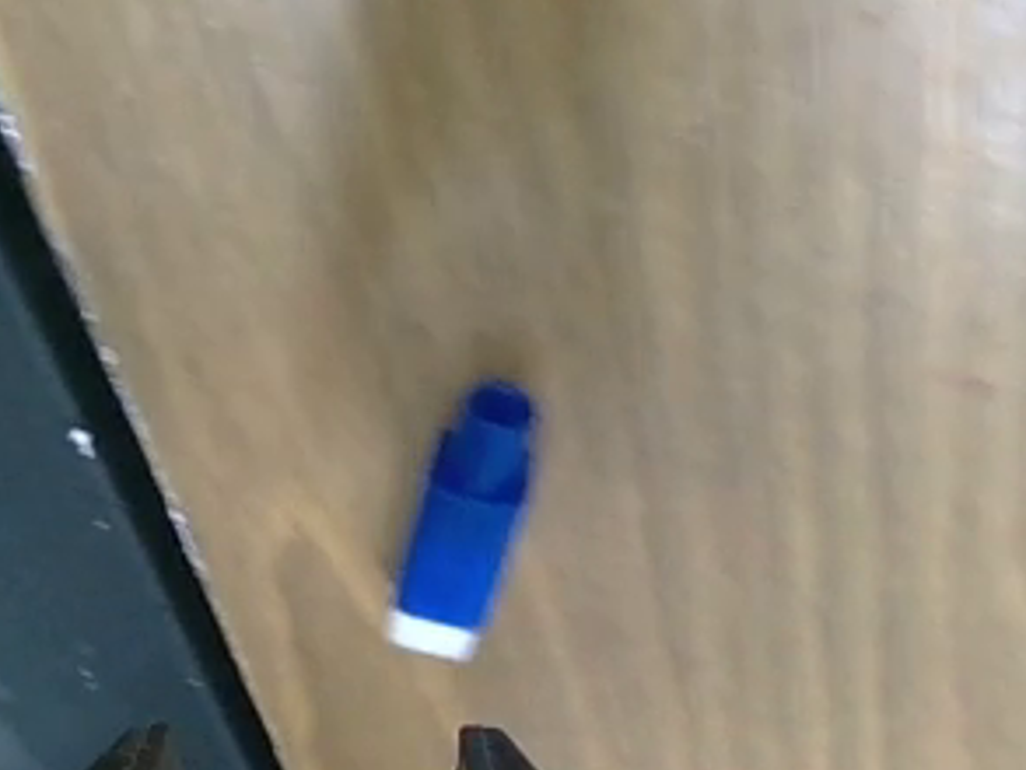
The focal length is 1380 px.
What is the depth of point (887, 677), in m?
0.19
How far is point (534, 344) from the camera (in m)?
0.16
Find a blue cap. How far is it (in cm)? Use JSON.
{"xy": [481, 474], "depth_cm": 16.5}
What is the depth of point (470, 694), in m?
0.21
